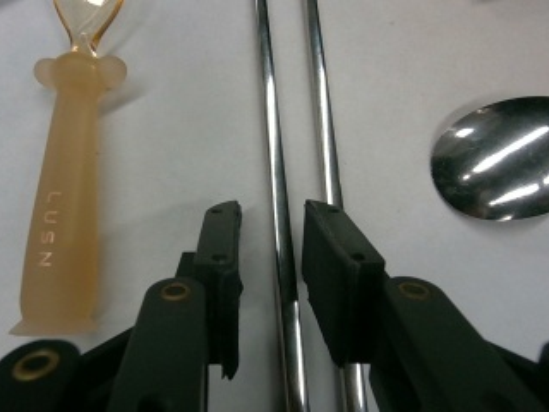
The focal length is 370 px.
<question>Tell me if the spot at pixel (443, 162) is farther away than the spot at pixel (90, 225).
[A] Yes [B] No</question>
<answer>A</answer>
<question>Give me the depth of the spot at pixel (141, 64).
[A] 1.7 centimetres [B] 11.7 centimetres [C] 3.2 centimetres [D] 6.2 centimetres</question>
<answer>B</answer>
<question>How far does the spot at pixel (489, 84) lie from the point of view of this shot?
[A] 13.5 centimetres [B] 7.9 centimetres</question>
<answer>A</answer>
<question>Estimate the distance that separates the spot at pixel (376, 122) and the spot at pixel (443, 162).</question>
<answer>2.5 centimetres</answer>
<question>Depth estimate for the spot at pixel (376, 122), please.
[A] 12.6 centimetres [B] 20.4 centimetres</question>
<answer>A</answer>
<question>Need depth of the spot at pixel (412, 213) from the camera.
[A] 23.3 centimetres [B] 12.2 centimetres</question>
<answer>B</answer>
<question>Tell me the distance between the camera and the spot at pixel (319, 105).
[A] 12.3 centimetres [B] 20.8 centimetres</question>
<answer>A</answer>
